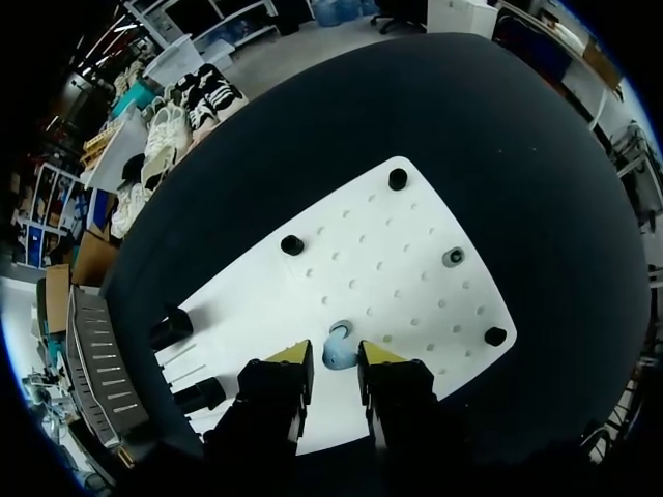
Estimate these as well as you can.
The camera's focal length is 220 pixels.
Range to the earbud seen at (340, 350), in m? Around 0.095 m.
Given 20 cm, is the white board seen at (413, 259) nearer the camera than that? Yes.
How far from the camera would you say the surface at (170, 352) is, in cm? Around 15.5 cm.
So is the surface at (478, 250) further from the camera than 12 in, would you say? No.
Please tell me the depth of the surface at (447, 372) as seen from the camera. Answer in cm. Around 11.4 cm.
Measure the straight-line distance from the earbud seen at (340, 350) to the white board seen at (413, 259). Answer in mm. Around 71 mm.
